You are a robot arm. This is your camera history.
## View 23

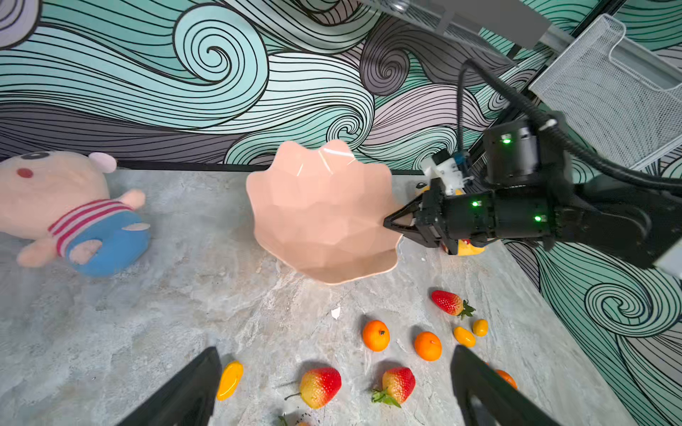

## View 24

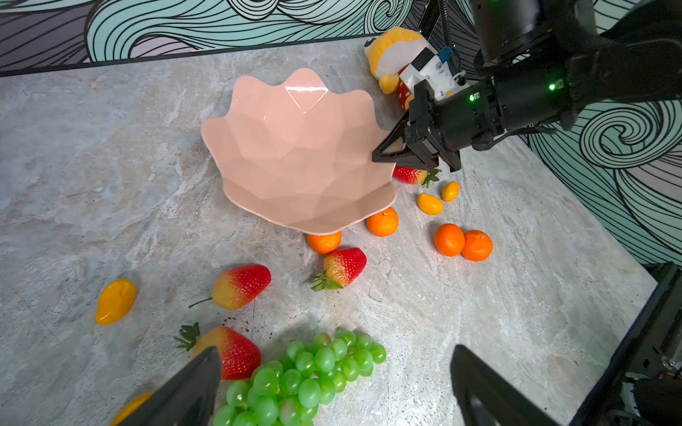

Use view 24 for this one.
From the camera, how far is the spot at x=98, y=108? about 33.3 cm
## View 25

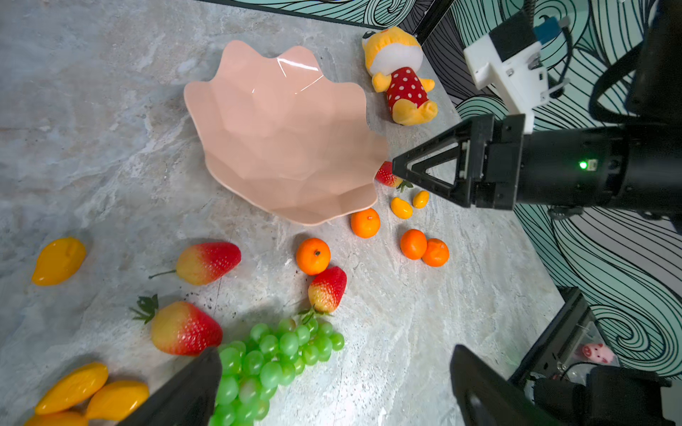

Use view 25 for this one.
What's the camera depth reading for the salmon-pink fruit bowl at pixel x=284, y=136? about 35.4 cm
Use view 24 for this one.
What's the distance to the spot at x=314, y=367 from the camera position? about 21.8 cm
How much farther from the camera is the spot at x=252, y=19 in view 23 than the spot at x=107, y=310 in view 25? 14.6 cm
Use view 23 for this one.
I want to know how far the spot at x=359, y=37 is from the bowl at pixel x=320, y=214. about 30.9 cm
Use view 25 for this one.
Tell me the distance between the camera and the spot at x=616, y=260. about 49.0 cm
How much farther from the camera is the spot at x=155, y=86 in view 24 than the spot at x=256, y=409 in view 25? 17.1 cm
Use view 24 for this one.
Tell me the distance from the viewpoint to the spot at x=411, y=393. about 26.4 cm
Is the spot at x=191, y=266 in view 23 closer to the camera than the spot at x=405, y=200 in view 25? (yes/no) yes
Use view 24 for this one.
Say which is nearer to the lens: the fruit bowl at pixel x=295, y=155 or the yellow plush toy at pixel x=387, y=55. the fruit bowl
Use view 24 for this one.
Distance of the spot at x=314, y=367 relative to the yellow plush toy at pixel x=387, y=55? about 48.0 cm
